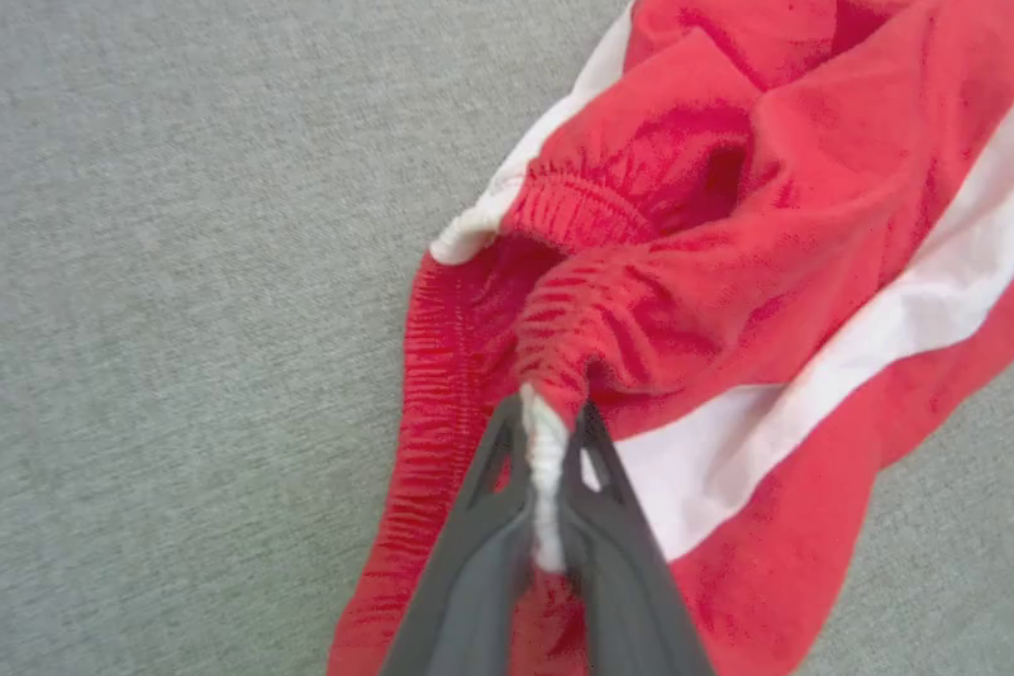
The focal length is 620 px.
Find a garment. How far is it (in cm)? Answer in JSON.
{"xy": [828, 189], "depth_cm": 12.8}
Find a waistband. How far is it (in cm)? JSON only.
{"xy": [442, 443], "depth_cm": 14.8}
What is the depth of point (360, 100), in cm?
17.7
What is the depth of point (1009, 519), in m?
0.189
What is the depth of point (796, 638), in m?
0.130
